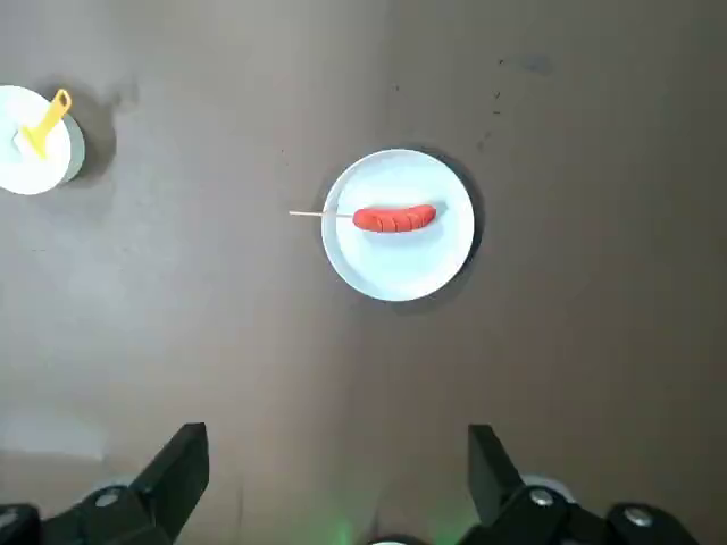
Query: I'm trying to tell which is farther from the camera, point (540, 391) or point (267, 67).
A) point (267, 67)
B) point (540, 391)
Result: B)
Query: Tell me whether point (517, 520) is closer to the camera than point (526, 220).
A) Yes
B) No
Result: A)
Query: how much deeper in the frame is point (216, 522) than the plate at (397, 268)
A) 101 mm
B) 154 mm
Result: A)
